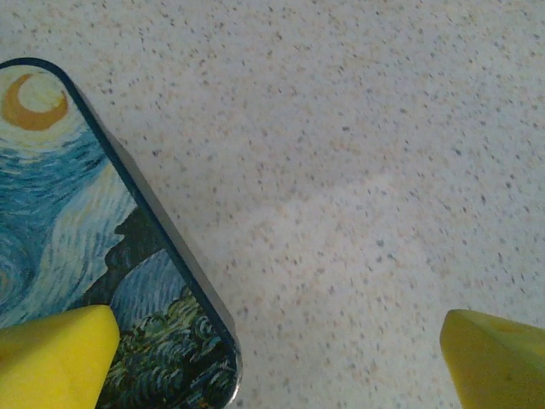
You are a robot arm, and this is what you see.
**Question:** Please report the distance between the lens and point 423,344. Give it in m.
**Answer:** Around 0.176 metres.

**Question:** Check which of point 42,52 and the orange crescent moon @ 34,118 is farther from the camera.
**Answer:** Point 42,52 is further.

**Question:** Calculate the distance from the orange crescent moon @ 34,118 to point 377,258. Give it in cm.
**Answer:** Looks like 16.5 centimetres.

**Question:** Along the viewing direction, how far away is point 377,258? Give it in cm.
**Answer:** Roughly 18.3 centimetres.

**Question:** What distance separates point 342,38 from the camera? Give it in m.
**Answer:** Looks like 0.210 metres.

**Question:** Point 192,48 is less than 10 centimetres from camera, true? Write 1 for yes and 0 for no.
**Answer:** 0

